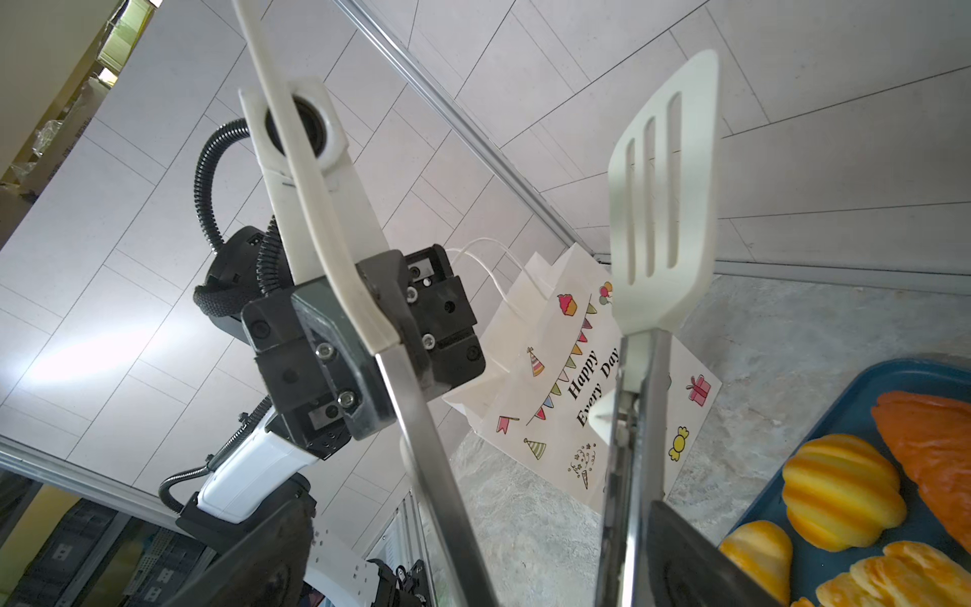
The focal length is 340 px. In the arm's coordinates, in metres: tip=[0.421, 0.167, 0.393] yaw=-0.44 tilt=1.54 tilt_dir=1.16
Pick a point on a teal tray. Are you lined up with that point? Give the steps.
Teal tray: pixel (854, 401)
Going straight down, the gripper lands at: (463, 522)
Error right in the picture ~ 0.168 m
Error up in the picture ~ 0.190 m
Picture right, in the arm's axes = (cos(yaw), sin(yaw)) = (cos(-0.44), sin(-0.44)) = (0.905, -0.426)
Picture up, in the arm's axes = (-sin(yaw), cos(yaw)) = (0.426, 0.905)
Move = error right * picture right + error up * picture up = 0.168 * (0.905, -0.426) + 0.190 * (0.426, 0.905) = (0.233, 0.100) m
Target = tip + move = (0.421, 0.167) + (0.233, 0.100) = (0.654, 0.267) m
Distance to move = sqrt(0.233**2 + 0.100**2) = 0.254 m
Lined up (within 0.02 m)? 0.254 >= 0.02, so no
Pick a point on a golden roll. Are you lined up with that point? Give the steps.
Golden roll: pixel (841, 491)
Going straight down, the gripper lands at: (463, 522)
Error right in the picture ~ 0.100 m
Error up in the picture ~ 0.116 m
Picture right, in the arm's axes = (cos(yaw), sin(yaw)) = (cos(-0.44), sin(-0.44)) = (0.905, -0.426)
Picture up, in the arm's axes = (-sin(yaw), cos(yaw)) = (0.426, 0.905)
Move = error right * picture right + error up * picture up = 0.100 * (0.905, -0.426) + 0.116 * (0.426, 0.905) = (0.140, 0.062) m
Target = tip + move = (0.421, 0.167) + (0.140, 0.062) = (0.561, 0.229) m
Distance to move = sqrt(0.140**2 + 0.062**2) = 0.153 m
Lined up (within 0.02 m)? 0.153 >= 0.02, so no
